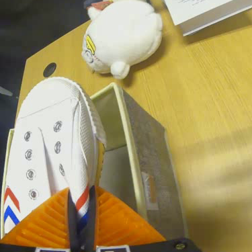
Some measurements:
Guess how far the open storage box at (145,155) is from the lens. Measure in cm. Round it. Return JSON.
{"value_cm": 22}

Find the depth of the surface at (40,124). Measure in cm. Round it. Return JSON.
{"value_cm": 16}

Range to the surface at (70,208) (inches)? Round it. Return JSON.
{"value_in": 5}

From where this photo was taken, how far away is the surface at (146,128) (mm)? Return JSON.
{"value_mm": 259}

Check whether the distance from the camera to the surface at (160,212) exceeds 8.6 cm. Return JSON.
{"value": true}

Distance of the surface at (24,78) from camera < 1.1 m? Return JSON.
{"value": true}

